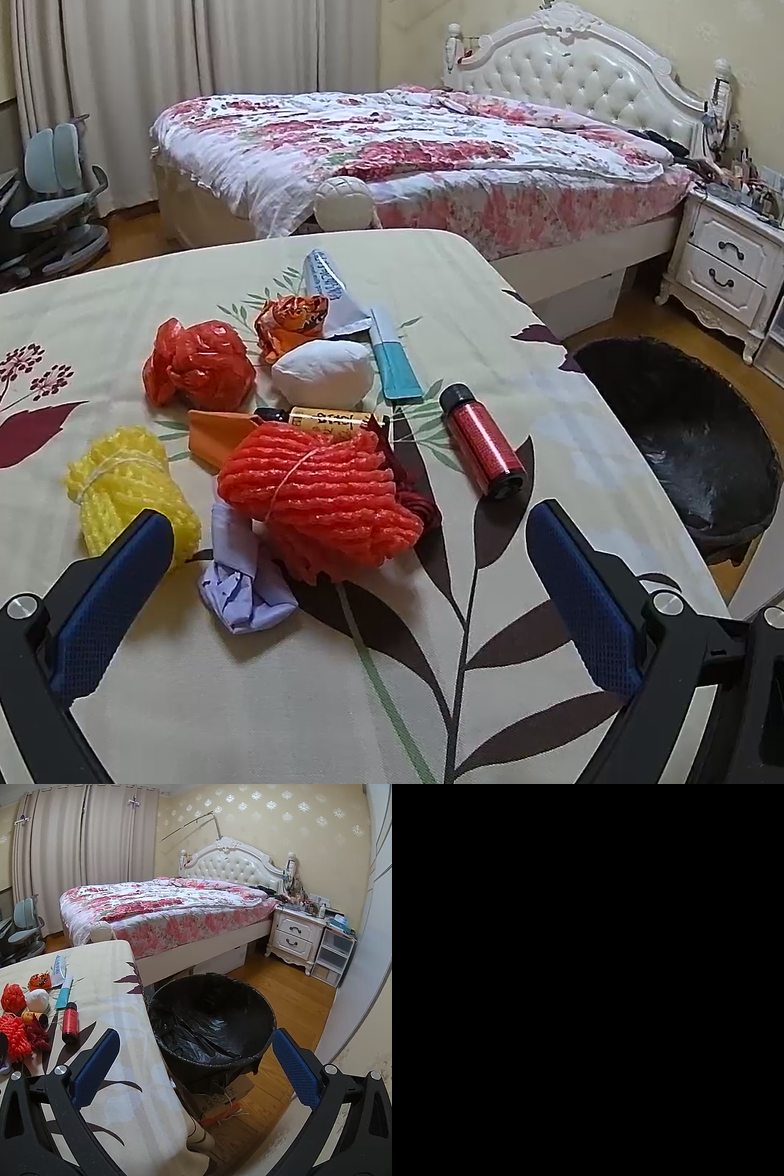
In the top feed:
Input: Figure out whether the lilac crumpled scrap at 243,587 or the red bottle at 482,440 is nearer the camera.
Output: the lilac crumpled scrap
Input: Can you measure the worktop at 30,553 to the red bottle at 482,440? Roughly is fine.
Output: 25 cm
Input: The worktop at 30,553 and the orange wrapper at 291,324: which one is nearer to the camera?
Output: the worktop
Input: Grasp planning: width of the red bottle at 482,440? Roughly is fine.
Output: 3 cm
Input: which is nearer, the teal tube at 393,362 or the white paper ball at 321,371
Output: the white paper ball
